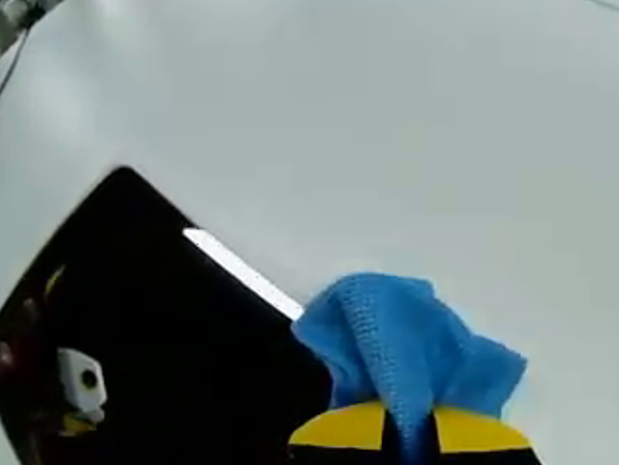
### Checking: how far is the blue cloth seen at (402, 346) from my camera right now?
~0.111 m

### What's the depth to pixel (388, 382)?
~0.104 m

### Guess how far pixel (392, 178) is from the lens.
~0.180 m

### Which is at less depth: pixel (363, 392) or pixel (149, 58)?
Pixel (363, 392)

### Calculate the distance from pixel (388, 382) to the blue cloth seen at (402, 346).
~0.012 m

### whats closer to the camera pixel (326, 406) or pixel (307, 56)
Pixel (326, 406)

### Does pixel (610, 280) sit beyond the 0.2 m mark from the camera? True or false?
False

